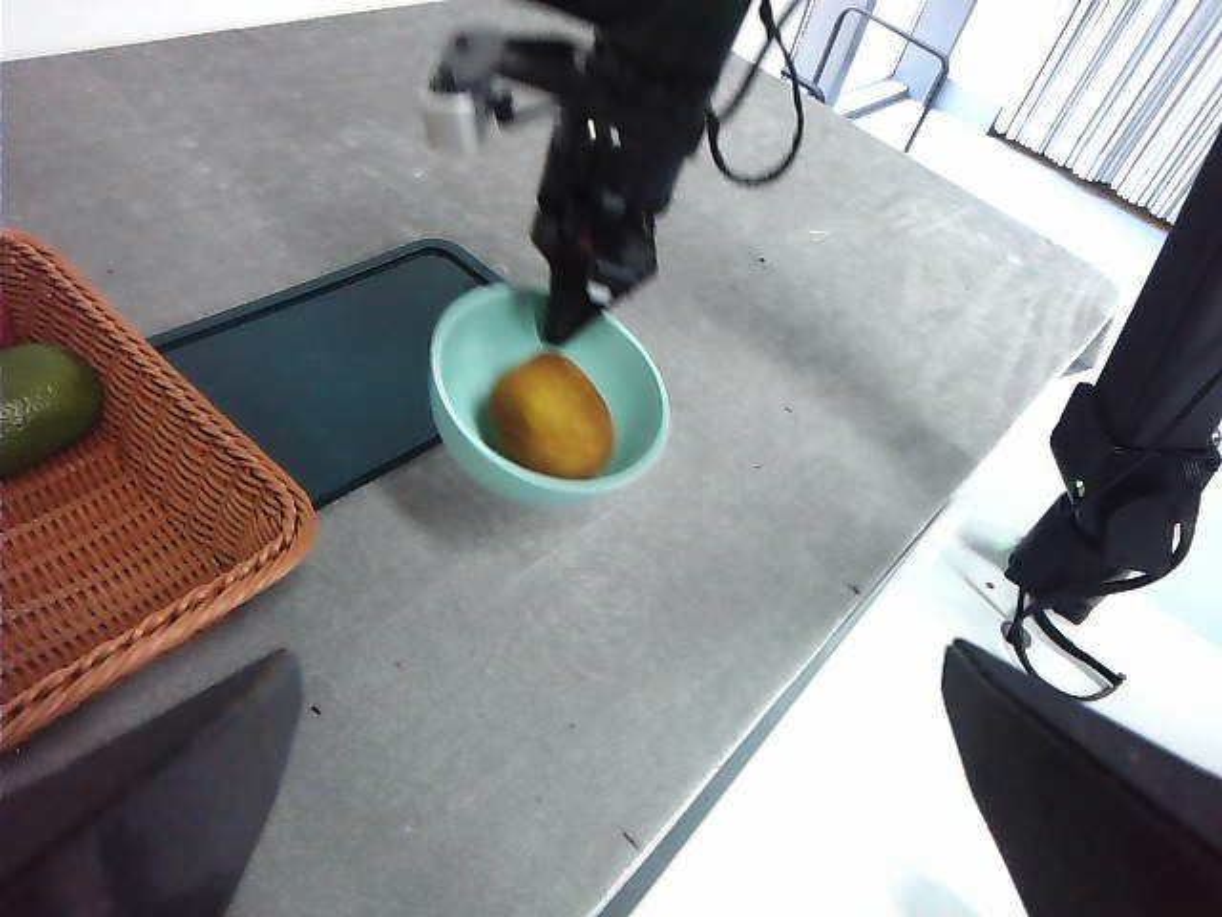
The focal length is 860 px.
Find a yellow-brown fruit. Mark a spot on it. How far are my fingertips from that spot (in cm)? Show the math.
Where the fingertips would meet: at (632, 668), depth ≈ 12.3 cm
Yellow-brown fruit: at (550, 417), depth ≈ 47.6 cm
Forward = object depth − fingertip depth = 47.6 − 12.3 = 35.3 cm
Right of the fingertips ≈ -4.2 cm
Down from the fingertips ≈ -5.3 cm
Total distance = √(forward² + right² + down²) = √(35.3² + (-4.2)² + (-5.3)²) = 35.9 cm
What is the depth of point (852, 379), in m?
0.697
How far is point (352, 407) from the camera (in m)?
0.540
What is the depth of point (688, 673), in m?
0.472
